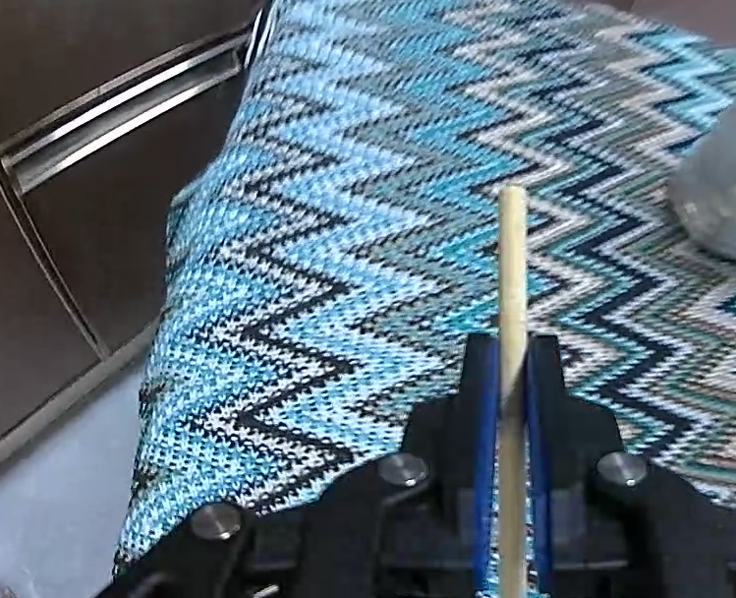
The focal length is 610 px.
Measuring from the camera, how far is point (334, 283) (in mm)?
292

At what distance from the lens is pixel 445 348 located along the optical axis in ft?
0.94

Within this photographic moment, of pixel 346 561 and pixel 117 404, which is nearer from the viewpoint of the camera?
pixel 346 561

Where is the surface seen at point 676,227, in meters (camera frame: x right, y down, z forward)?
(0.189, -0.041, 0.336)

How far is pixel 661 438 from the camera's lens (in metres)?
0.27

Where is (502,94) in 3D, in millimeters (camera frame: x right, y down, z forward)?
(85, -131, 366)

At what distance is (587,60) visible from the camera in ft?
1.30

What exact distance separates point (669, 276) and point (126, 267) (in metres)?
0.45

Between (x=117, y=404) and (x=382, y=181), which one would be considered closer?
(x=382, y=181)

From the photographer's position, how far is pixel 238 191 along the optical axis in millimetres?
307

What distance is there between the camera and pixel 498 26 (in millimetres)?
397

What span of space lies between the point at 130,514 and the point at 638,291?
0.28 meters

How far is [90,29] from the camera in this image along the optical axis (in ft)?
1.04

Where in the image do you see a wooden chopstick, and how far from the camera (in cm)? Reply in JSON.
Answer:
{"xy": [513, 278], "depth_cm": 12.1}

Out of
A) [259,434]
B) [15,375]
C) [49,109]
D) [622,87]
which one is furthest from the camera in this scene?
[15,375]

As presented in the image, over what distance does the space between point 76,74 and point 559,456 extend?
371 millimetres

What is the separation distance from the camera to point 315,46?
36.3cm

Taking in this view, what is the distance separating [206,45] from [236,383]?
0.27 meters
